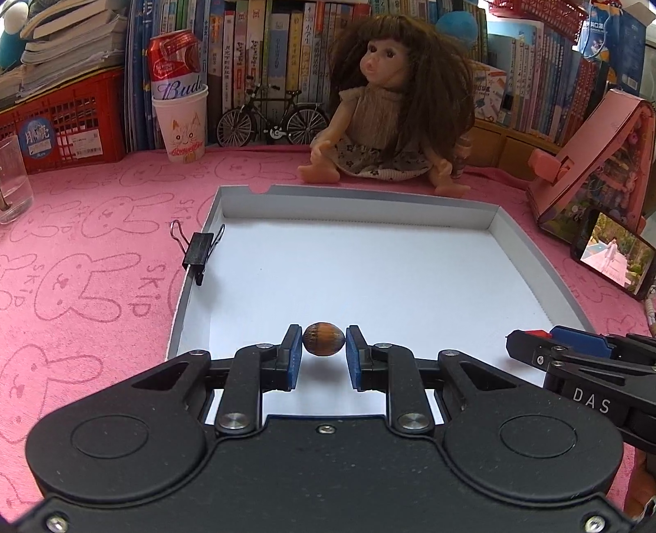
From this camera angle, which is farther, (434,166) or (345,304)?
(434,166)

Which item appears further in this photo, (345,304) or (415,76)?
(415,76)

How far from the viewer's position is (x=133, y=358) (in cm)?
16.0

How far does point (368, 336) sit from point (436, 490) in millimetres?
160

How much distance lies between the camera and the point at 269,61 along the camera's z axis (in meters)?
0.386

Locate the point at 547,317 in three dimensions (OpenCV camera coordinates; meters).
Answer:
(0.207, 0.056, 0.227)

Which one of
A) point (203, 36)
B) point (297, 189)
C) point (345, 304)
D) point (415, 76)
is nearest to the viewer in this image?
point (345, 304)

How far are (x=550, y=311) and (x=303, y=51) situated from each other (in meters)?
0.459

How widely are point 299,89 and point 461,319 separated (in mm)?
393

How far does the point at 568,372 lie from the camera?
0.327ft

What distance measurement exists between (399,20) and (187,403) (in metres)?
0.380

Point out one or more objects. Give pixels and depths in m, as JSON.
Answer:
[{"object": "brown nut", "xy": [323, 338], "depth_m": 0.155}, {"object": "white tray", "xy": [410, 205], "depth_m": 0.295}]

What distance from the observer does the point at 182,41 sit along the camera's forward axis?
266 mm

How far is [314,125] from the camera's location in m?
0.425

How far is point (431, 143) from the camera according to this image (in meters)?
0.347

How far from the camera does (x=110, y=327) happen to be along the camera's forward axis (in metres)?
0.173

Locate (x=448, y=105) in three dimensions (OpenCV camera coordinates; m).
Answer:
(0.140, -0.175, 0.299)

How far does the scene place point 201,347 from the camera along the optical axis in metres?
0.167
